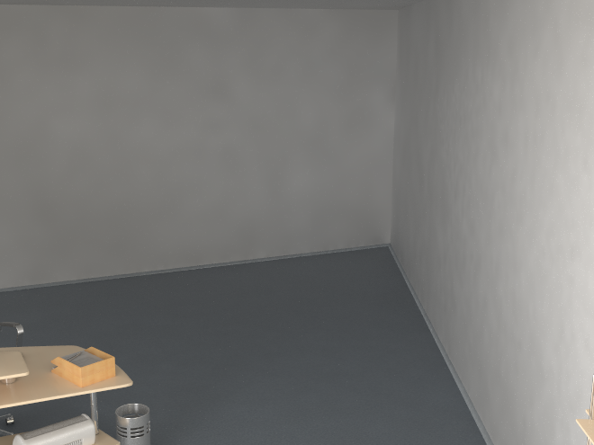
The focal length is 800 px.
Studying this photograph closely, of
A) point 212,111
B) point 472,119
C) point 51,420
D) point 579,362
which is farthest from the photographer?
point 212,111

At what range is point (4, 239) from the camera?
8.29 metres

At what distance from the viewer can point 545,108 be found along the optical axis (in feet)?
13.9

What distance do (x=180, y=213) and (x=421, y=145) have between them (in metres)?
2.87

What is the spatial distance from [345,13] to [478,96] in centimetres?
429

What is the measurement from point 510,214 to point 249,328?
319 centimetres

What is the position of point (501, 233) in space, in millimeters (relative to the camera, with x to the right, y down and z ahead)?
(1268, 67, 5086)

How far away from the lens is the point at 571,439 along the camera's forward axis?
12.6 ft

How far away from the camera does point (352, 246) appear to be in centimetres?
1033

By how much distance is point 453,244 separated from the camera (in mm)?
6559

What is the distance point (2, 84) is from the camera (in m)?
7.98

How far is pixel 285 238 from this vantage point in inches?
388

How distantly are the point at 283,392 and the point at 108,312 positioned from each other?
2.50m

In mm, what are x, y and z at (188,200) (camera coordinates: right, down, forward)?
(-1255, -250, 9169)

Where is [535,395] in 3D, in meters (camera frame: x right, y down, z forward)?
(1.27, 0.92, 4.38)

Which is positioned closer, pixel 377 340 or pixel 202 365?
pixel 202 365

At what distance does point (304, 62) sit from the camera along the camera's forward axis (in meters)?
9.51

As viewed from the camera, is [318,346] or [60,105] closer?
[318,346]

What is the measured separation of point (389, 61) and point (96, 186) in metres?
3.97

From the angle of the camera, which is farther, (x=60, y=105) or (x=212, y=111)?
(x=212, y=111)

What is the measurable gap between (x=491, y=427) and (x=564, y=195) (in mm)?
1984

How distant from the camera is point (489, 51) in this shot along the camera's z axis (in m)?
5.44

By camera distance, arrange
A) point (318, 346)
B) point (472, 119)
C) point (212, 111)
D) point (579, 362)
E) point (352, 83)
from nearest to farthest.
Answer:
point (579, 362) → point (472, 119) → point (318, 346) → point (212, 111) → point (352, 83)
